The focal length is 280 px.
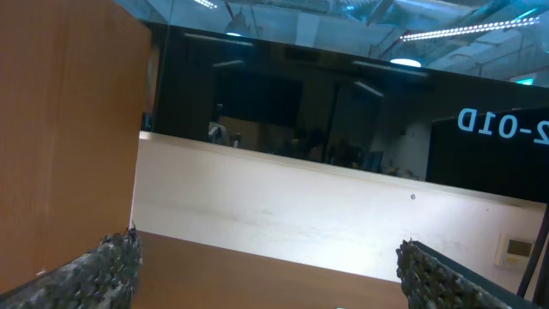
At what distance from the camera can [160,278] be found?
0.79m

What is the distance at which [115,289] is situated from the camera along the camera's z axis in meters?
0.08

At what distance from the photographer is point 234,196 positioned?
1068 millimetres

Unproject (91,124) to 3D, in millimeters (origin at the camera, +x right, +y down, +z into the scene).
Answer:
(-512, -86, 771)

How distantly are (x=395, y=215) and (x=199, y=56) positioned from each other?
3.150ft

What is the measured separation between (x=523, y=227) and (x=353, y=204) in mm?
620

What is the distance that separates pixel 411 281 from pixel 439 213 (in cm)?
110.7

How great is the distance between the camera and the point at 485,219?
1.01m

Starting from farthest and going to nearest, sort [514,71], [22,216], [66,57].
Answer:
[514,71] → [66,57] → [22,216]

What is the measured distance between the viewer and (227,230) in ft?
3.53

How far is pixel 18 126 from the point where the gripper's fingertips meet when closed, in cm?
70.0

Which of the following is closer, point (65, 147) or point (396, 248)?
point (65, 147)

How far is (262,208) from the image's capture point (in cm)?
106.5

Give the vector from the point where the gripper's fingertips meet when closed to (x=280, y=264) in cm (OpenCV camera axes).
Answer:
(2.0, 36.8, 92.3)

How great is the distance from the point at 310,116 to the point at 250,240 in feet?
1.74

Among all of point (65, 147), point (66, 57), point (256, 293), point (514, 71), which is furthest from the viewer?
point (514, 71)

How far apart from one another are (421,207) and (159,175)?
99.9cm

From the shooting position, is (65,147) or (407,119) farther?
(407,119)

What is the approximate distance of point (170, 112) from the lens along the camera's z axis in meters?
1.09

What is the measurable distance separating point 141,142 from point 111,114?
227mm

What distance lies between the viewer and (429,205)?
1.03 m

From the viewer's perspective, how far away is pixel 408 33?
3.603ft

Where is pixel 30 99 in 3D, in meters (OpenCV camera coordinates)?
(-0.509, -0.116, 0.573)

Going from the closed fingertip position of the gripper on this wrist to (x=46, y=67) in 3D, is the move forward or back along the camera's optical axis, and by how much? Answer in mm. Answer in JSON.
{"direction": "forward", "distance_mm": 503}

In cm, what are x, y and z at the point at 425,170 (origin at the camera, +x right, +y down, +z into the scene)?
(56.9, 5.9, 105.2)

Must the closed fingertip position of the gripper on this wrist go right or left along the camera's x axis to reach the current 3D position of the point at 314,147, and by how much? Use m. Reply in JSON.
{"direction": "right", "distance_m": 0.152}
